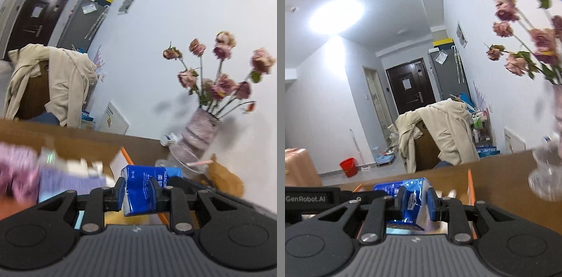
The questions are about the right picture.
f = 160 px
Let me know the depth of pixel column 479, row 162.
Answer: 0.53 meters.
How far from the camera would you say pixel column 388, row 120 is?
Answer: 4.09 meters.
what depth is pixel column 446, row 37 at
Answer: 3.00 meters.
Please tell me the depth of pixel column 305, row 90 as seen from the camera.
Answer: 2.56 meters.
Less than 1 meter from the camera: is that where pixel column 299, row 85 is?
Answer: No.
